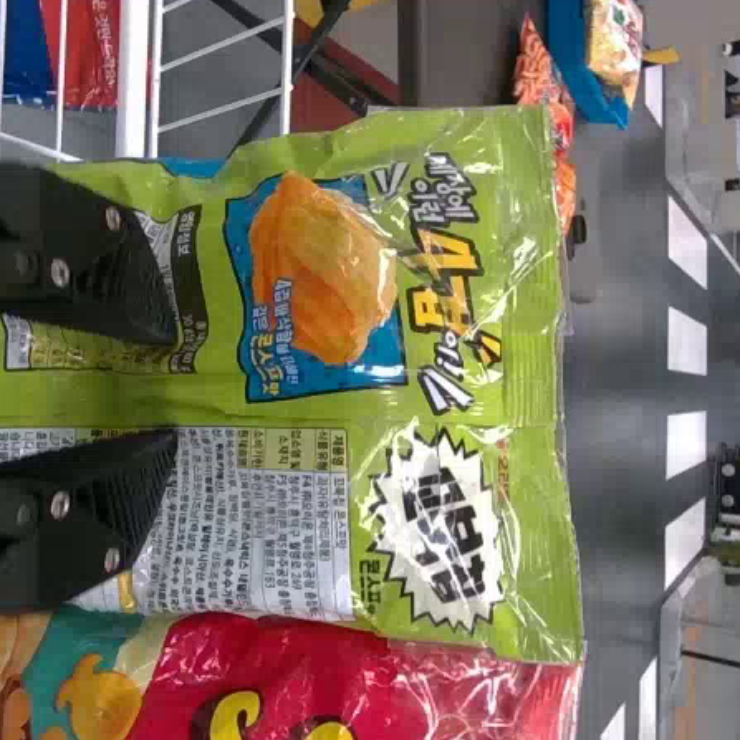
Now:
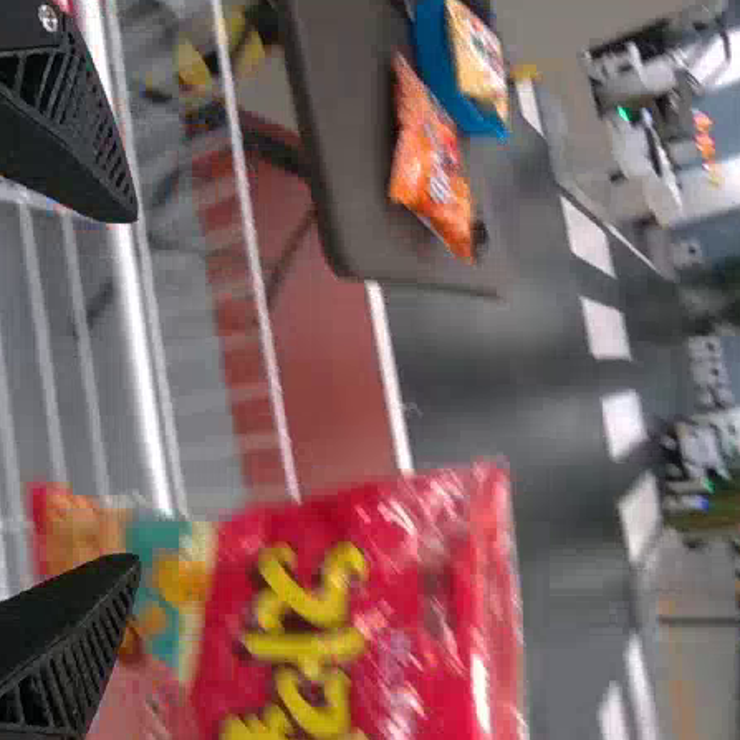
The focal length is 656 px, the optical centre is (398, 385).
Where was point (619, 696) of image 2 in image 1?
[627, 719]
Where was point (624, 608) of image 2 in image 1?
[650, 627]
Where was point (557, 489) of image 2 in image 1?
[602, 498]
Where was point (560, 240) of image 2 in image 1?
[657, 241]
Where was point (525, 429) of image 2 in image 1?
[582, 432]
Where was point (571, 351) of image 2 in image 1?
[646, 359]
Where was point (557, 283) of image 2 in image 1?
[644, 287]
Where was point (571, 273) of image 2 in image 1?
[662, 278]
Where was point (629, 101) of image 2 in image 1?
out of view
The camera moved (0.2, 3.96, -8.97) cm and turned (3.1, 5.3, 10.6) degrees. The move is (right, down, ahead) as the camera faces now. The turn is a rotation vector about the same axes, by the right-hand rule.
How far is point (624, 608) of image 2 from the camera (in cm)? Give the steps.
In image 1: (650, 627)
Lens distortion: small
Corrected for the turn = (650, 627) rotated by (-3.1, -5.3, -10.6) degrees = (629, 614)
Disparity in y = 614 - 608 = 6 px, too small to triangulate
Depth ≈ 494.9 cm
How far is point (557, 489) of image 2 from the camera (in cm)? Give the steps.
In image 1: (602, 498)
Lens distortion: small
Corrected for the turn = (602, 498) rotated by (-3.1, -5.3, -10.6) degrees = (559, 498)
Disparity in y = 498 - 489 = 9 px, too small to triangulate
Depth ≈ 413.9 cm
